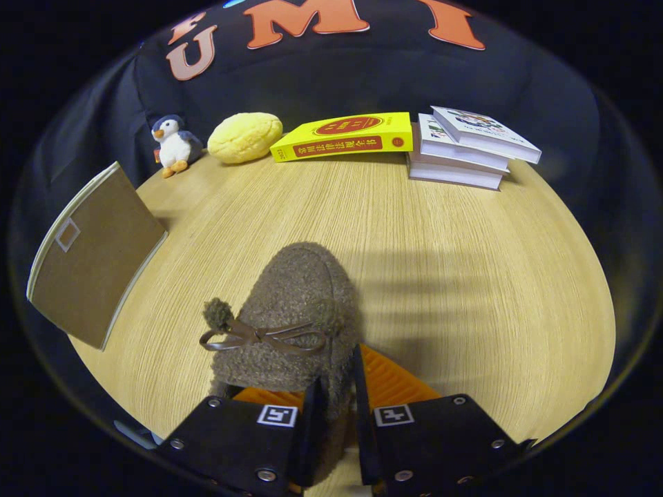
camera range to the surface at (x=500, y=139): 23.3 cm
greater camera distance (the surface at (x=514, y=228), the surface at (x=324, y=336)): The surface at (x=514, y=228)
the surface at (x=292, y=207) camera depth: 31.1 cm
